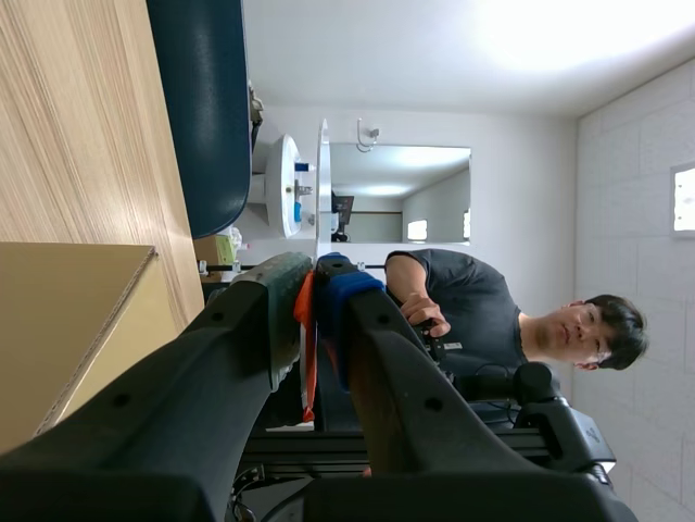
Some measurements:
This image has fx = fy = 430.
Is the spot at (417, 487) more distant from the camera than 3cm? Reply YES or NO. YES.
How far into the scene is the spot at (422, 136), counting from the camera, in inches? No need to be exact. 102
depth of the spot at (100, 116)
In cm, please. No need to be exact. 32
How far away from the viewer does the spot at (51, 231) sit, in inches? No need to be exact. 11
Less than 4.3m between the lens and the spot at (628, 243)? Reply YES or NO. YES.
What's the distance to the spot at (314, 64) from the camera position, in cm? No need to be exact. 206
